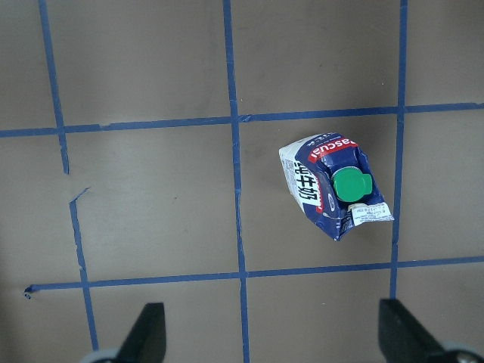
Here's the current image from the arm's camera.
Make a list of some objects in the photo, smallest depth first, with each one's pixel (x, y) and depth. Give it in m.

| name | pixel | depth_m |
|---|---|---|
| green plastic cap | [350, 184] | 0.324 |
| blue snack bag | [330, 178] | 0.336 |

